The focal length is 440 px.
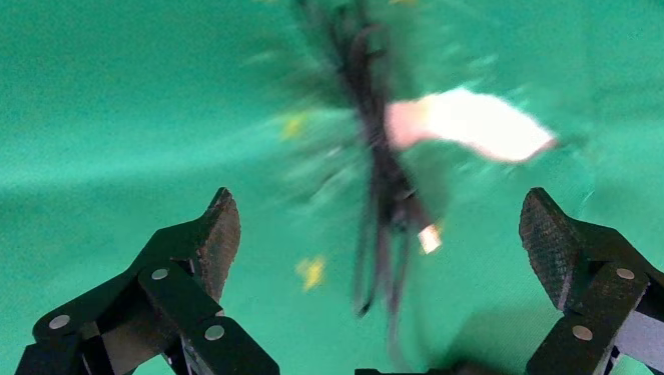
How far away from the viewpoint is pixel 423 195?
21.9 cm

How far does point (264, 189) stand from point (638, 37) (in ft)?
0.69

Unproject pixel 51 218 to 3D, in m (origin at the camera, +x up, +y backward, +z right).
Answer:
(-0.014, -0.208, -0.131)

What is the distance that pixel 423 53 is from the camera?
0.21 meters

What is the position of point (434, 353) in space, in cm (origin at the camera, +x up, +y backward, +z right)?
(-8.6, -22.6, 5.3)

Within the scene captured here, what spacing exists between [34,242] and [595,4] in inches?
11.82

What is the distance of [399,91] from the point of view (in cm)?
21.4

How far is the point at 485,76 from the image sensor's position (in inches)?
8.48

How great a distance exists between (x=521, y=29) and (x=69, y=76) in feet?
0.72

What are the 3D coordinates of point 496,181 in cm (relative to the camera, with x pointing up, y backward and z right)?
(0.3, -22.0, 8.4)

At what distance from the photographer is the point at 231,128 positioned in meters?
0.21

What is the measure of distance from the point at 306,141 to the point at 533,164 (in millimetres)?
117

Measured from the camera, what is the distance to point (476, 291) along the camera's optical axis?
0.23 m

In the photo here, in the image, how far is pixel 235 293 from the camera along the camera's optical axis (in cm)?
21.8

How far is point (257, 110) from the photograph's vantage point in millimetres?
210

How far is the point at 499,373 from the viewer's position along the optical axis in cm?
22.9

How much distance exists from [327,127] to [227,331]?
5.68 inches

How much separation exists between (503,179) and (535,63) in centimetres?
6.2
